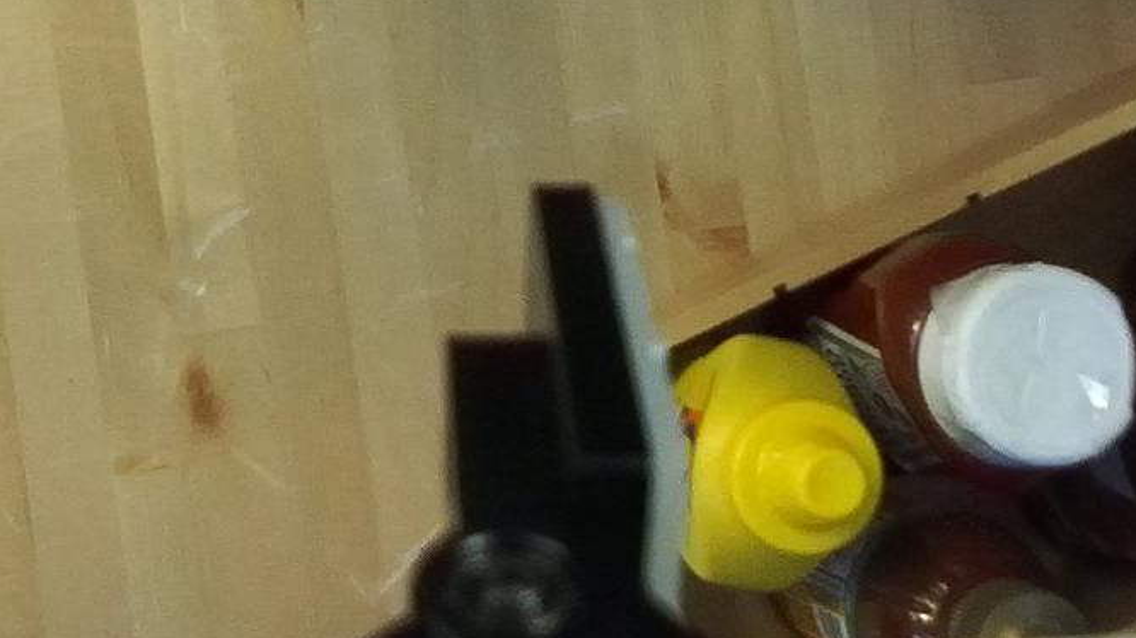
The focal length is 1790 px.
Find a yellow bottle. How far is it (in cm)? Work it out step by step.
Position in the image: (782, 469)
Opposite edges: (774, 338), (787, 587)
Span in the image = sqrt((787 - 774)^2 + (587 - 338)^2) = 249 px
Actual span: about 6.8 cm
Distance = focal length * actual span / span in the image = 1790 * 6.8 / 249 = 48.9 cm
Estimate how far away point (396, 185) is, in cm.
60.5
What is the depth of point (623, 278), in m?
0.151
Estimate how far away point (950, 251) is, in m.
0.499
